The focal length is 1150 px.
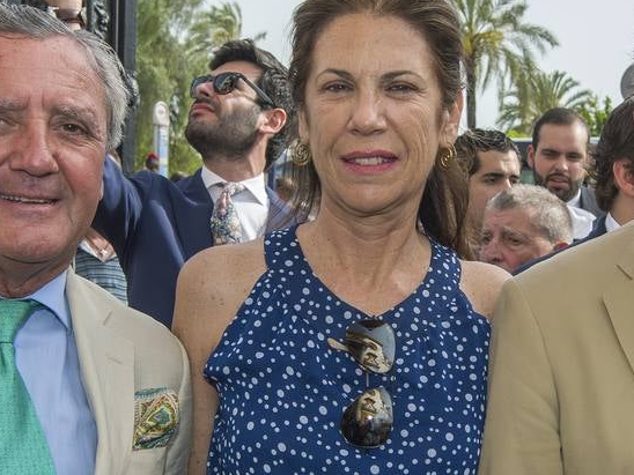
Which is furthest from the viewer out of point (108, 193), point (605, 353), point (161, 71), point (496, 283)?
point (161, 71)

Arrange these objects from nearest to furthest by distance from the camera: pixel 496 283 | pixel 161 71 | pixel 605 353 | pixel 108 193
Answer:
pixel 605 353 → pixel 496 283 → pixel 108 193 → pixel 161 71

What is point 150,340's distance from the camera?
2.17 meters

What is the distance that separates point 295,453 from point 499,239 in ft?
8.93

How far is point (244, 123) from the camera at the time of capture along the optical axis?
4.40 meters

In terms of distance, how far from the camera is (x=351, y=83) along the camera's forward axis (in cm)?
228

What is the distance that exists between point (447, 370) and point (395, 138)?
0.46m

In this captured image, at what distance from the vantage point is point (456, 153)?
9.03ft

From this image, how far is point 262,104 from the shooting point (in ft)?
14.7

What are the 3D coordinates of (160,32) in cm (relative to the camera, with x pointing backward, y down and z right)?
(-4520, -779, -599)

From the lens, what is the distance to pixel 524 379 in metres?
2.04

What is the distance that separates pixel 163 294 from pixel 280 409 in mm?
1708

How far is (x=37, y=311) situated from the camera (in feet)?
6.91

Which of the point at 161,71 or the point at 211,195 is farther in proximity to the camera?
the point at 161,71

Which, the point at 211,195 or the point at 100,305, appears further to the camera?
the point at 211,195

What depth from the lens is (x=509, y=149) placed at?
5971 millimetres

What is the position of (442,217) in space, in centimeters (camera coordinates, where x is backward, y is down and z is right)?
(-252, -4, 28)

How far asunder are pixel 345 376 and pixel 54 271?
57 centimetres

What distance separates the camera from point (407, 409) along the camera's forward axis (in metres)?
2.09

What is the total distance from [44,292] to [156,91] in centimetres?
4051

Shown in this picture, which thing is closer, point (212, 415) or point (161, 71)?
point (212, 415)

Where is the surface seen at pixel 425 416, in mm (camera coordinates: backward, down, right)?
(-2096, 331, 200)

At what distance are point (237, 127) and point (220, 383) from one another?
7.46 ft
